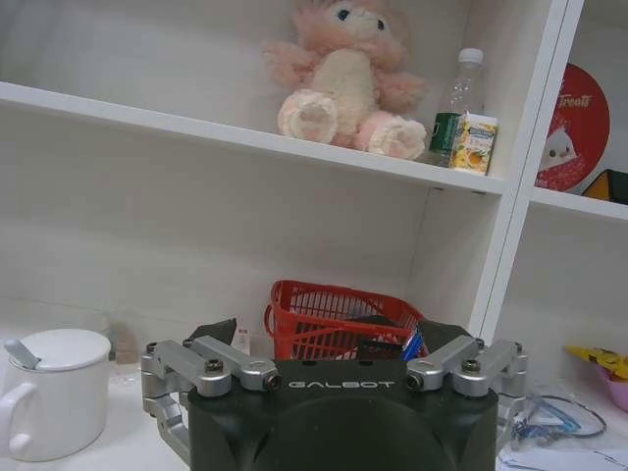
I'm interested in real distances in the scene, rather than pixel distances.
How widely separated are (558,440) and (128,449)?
54.6 cm

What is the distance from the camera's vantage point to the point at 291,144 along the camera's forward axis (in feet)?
1.45

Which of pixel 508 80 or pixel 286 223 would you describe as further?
pixel 286 223

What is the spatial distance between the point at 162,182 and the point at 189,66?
20.2 cm

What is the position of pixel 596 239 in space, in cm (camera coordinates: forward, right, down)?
(74.7, 56.4, 0.4)

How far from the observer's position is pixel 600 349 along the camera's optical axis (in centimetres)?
74.3

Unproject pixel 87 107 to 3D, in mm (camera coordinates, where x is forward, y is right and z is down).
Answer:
(418, -243, -144)

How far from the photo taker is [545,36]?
0.44 m

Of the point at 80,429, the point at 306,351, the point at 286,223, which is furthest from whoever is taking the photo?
the point at 286,223

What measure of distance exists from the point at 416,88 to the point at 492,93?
0.10 m

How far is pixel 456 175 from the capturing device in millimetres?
461

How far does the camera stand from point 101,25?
62.2cm

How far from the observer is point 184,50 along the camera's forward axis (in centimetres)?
63.7

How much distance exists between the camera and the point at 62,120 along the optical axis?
643 millimetres

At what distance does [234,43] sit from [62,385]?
1.823ft

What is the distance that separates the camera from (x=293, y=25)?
64.2cm

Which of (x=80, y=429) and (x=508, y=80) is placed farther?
(x=508, y=80)

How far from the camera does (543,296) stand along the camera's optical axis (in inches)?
29.92

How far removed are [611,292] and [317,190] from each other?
0.63 metres

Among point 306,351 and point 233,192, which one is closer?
point 306,351

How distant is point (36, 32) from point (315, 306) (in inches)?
25.72

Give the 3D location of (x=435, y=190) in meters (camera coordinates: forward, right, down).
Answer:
(0.683, 0.224, -0.084)

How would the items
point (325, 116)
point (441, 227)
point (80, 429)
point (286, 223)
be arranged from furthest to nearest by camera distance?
point (286, 223)
point (441, 227)
point (325, 116)
point (80, 429)
